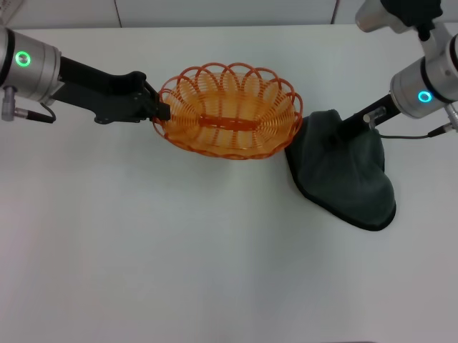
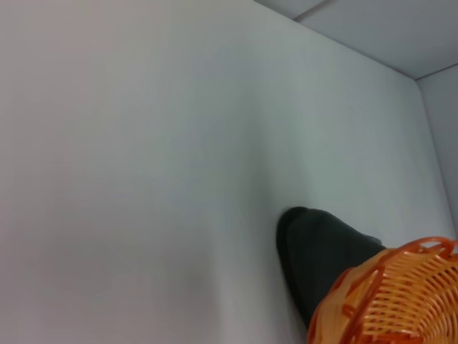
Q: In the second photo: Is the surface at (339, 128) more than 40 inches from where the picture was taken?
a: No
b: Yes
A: a
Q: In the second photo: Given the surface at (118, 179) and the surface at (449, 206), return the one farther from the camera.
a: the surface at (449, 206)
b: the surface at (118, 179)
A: a
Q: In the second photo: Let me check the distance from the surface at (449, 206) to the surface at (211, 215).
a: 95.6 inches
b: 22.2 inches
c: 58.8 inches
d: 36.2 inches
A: b
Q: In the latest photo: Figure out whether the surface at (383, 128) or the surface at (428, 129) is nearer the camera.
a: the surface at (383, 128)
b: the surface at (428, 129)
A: a
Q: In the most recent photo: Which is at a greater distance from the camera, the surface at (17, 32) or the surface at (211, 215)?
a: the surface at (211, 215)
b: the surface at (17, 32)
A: a
